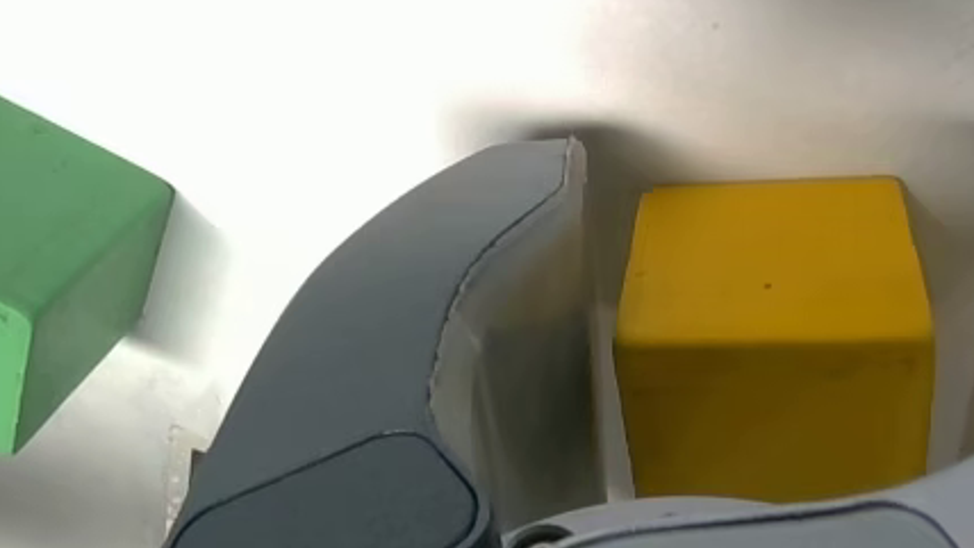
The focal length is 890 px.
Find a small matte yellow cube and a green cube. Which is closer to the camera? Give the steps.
Small matte yellow cube: at (774, 333), depth ~ 11.4 cm
Green cube: at (5, 235), depth ~ 14.0 cm
Comparison: 11.4 < 14.0
Closer to the camera: small matte yellow cube
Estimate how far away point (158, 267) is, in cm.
17.7
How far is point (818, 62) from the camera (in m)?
0.131
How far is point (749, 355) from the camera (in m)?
0.115
